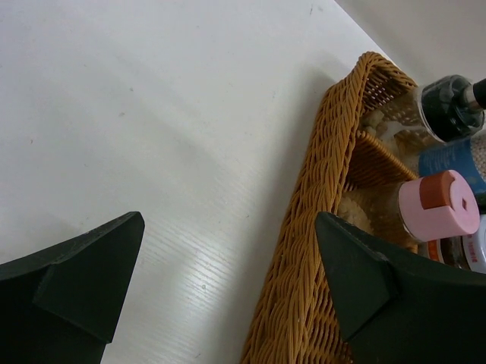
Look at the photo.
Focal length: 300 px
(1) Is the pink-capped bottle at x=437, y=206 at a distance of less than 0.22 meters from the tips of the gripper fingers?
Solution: Yes
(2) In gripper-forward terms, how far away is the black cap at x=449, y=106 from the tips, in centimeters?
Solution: Approx. 12.8 centimeters.
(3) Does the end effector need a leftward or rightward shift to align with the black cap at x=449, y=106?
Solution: Should be right.
